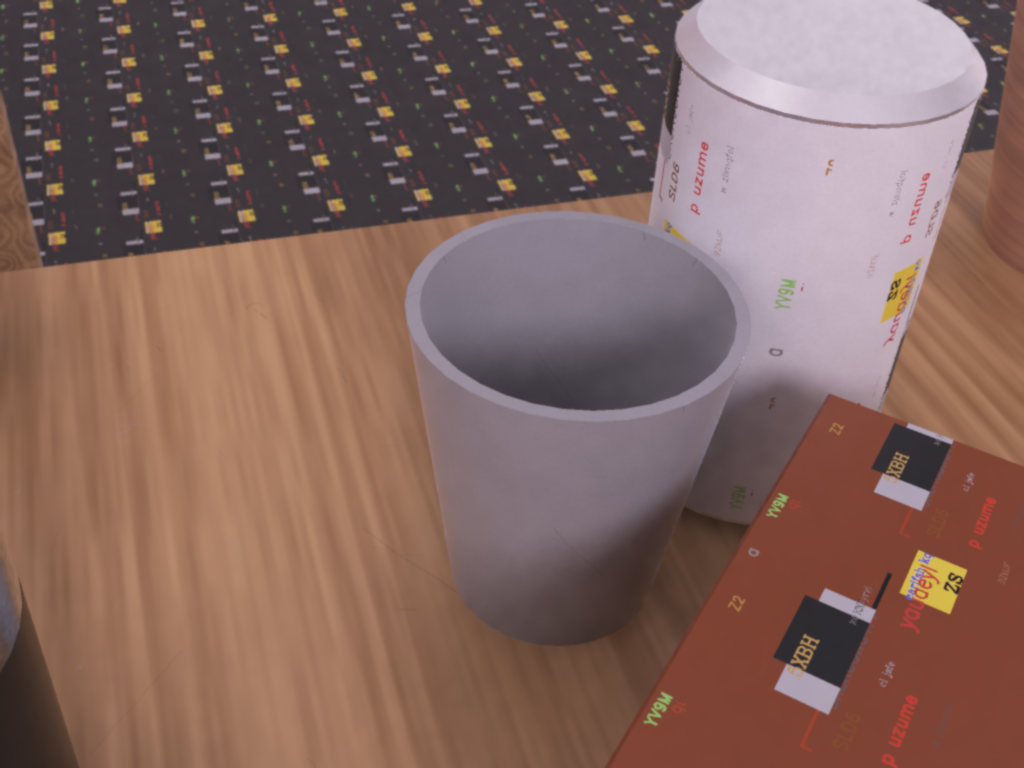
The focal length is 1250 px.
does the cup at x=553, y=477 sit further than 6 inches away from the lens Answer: Yes
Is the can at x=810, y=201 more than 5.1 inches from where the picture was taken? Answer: Yes
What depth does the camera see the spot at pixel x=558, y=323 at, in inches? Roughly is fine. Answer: 12 inches
